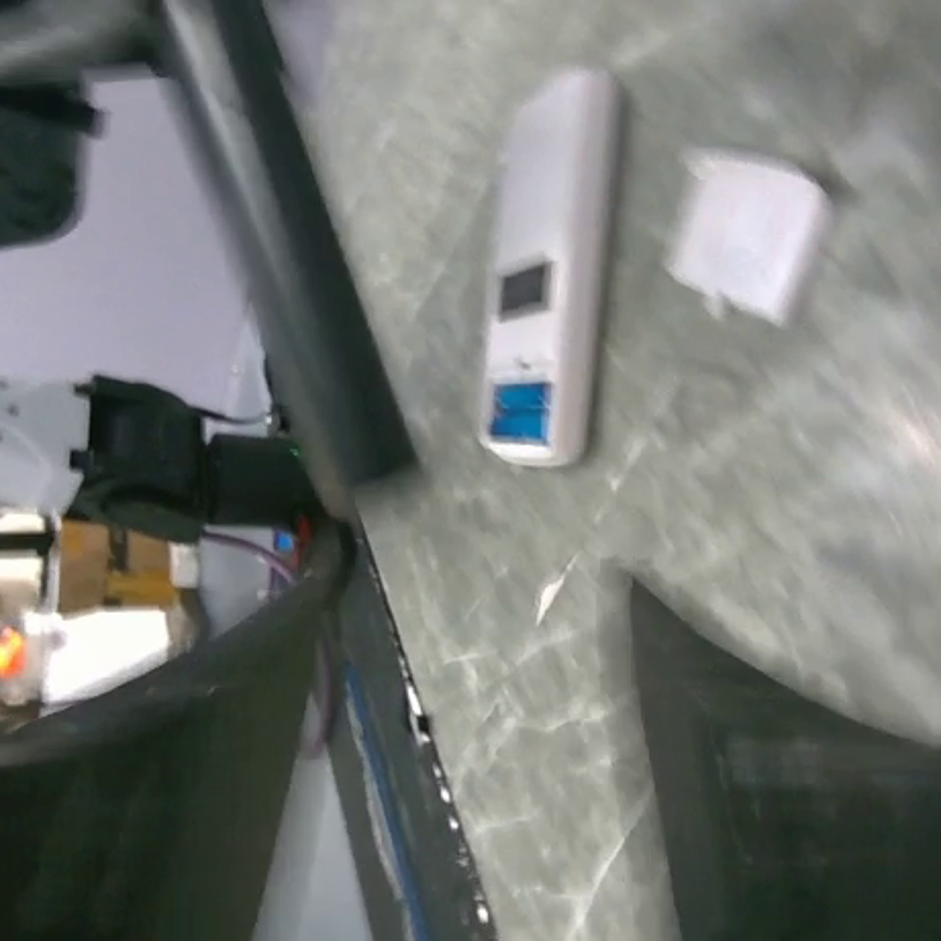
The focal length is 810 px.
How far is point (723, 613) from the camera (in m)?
0.216
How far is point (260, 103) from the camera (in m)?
0.109
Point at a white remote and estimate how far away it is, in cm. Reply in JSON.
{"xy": [560, 147], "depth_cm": 27.0}
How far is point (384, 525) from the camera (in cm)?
43.5
